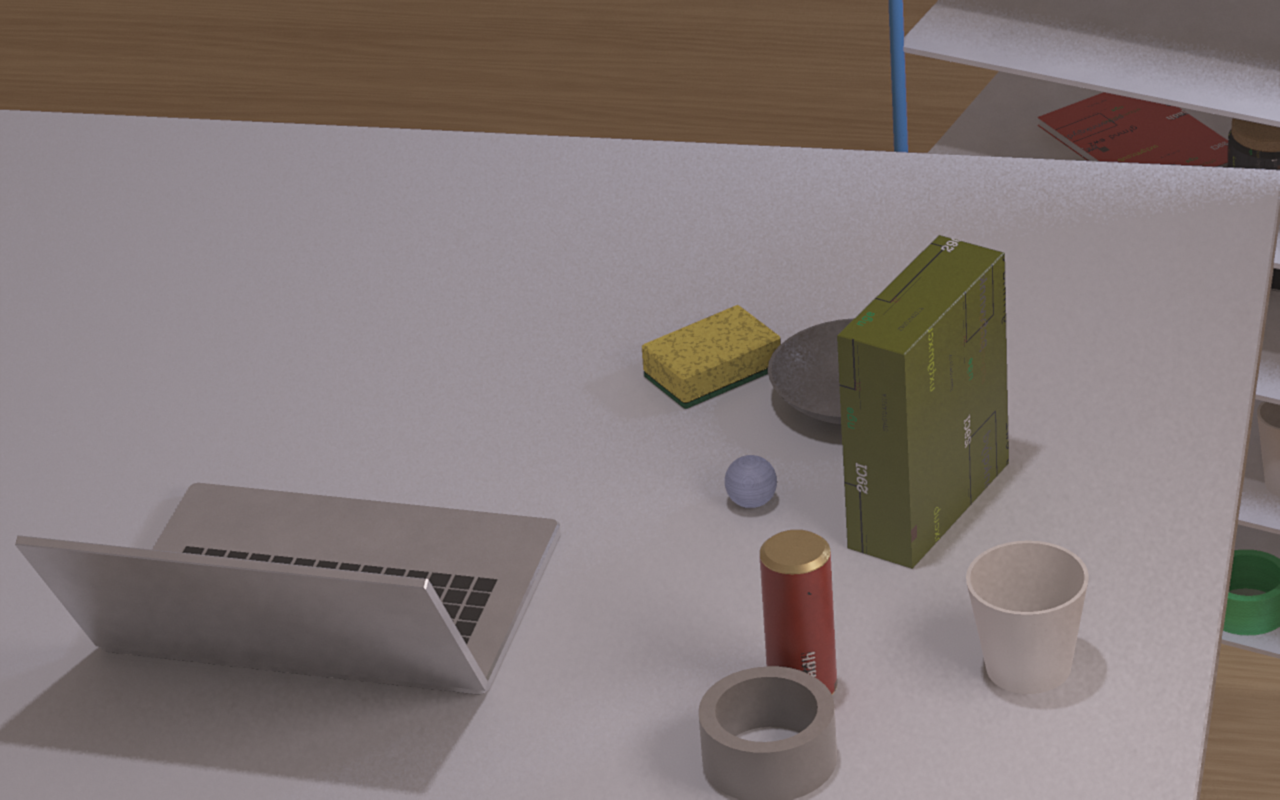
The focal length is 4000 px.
real distance the ball near [750, 481] to the sponge near [709, 356]: 0.19 meters.
length (the cup): 0.11 meters.
grip width for the ball: 0.04 meters.
the sponge near [709, 356] size along longest axis: 0.11 meters.
